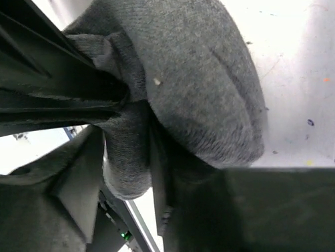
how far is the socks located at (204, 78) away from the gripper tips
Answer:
7.2 centimeters
